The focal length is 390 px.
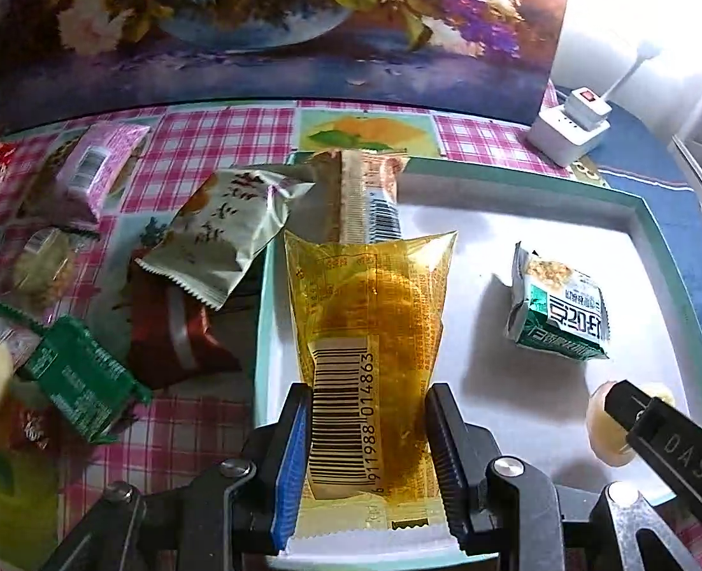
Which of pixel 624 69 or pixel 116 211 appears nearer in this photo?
pixel 116 211

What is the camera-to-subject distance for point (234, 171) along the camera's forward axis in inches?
7.96

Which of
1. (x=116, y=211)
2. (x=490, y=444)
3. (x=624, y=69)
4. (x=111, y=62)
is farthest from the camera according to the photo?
(x=624, y=69)

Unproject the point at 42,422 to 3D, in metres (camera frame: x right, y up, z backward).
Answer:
(-0.166, -0.071, -0.151)

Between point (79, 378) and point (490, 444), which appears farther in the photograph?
point (79, 378)

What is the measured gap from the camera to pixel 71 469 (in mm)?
153

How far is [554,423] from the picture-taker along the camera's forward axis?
0.188 m

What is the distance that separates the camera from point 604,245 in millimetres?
263

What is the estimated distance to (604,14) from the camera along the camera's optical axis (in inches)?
12.73

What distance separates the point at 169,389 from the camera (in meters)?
0.185

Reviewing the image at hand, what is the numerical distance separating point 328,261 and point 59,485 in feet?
0.628

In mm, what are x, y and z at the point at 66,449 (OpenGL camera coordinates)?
(-157, -88, -158)

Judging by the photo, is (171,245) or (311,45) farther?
(311,45)

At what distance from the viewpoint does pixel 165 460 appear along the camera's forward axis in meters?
0.166

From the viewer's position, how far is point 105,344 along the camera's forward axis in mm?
194

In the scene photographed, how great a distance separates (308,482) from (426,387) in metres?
0.046

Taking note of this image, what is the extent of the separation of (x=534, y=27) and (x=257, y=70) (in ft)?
0.837

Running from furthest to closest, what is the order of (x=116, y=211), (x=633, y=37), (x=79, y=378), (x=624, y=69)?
(x=624, y=69) → (x=633, y=37) → (x=116, y=211) → (x=79, y=378)

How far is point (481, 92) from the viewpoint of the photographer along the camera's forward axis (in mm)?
321

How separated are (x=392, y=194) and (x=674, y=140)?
535mm

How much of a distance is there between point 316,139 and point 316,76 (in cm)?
7.1

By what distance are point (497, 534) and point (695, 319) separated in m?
0.263

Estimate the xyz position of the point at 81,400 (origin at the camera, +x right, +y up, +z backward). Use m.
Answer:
(-0.131, -0.055, -0.151)
